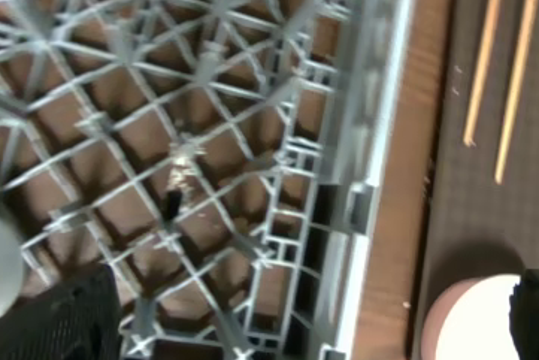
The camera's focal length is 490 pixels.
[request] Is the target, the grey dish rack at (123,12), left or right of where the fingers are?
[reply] The answer is left.
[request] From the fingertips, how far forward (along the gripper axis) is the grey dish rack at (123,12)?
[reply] About 0.266 metres along the axis.
